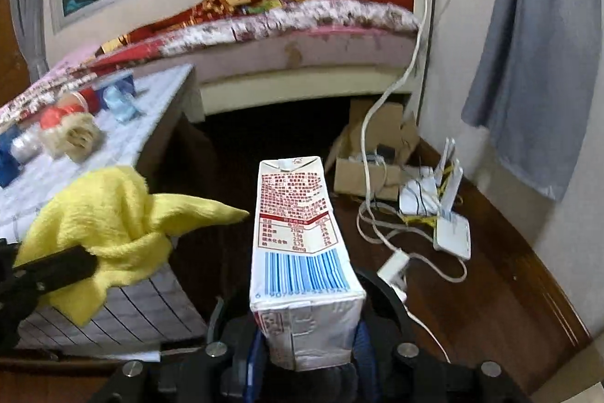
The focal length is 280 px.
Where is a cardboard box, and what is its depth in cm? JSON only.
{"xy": [307, 295], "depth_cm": 8.5}
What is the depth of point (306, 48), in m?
0.68
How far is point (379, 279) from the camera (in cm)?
35.5
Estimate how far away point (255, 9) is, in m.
1.12
